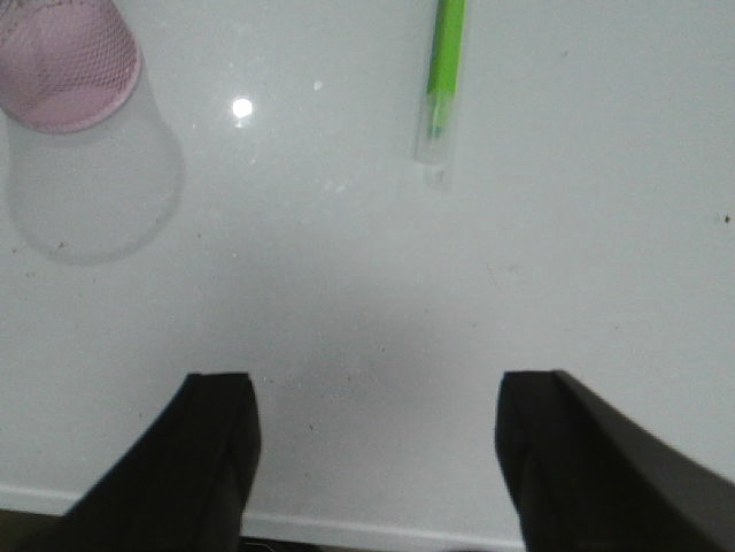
How much more distant from the viewpoint is the green highlighter @ [445, 81] than the holder @ [68, 63]?

Just about 1.8 inches.

Compute the norm of the vector from the holder @ [68, 63] to the point at [401, 332].

Just about 8.1 inches.

Is the point at [139, 513] at a shallower depth than the point at [388, 41]? (Y/N)

Y

If I'm looking through this camera, how far away is the point at [392, 528]?

Roughly 10.3 inches.

Given the point at [564, 299] and the point at [116, 519], return the one farther from the camera.

The point at [564, 299] lies farther out.

whats closer to the camera the point at [657, 36] or the point at [401, 332]

The point at [401, 332], I think.

So how far is the point at [564, 299] from the green highlighter @ [445, 81]?

Around 5.3 inches, point to point.

Between the point at [388, 41] and the point at [392, 528], what's the distance?

I get 10.3 inches.

